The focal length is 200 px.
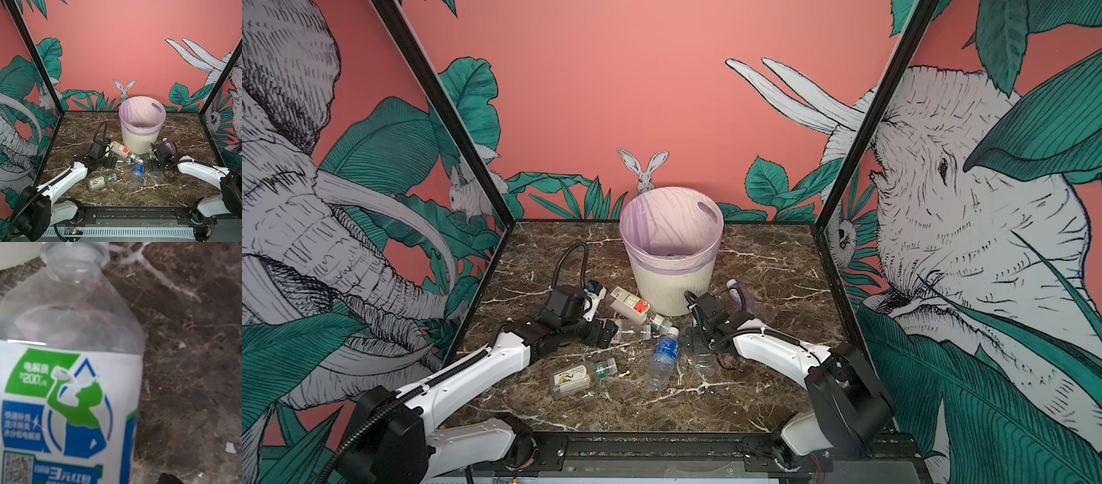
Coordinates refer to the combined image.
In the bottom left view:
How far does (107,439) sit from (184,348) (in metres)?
0.089

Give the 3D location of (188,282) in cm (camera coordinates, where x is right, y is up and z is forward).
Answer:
(3.8, 4.5, 13.5)

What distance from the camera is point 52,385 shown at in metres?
0.059

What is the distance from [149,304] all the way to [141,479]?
0.106 meters

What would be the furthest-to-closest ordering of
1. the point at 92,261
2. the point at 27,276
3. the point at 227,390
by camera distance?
the point at 227,390 > the point at 27,276 > the point at 92,261

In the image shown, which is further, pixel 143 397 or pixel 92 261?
pixel 143 397

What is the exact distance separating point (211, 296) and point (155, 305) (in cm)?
3.2

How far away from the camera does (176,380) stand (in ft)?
0.447

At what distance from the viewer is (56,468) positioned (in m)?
0.060

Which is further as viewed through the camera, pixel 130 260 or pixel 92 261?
pixel 130 260

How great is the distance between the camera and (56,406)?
0.196 feet

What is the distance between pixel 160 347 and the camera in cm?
13.4

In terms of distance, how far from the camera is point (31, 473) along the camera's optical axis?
5.8cm

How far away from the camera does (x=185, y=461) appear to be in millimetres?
139

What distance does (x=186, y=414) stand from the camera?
0.138m

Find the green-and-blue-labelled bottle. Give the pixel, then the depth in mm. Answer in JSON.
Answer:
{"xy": [62, 419], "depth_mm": 60}

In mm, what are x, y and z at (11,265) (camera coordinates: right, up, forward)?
(-68, 58, 113)
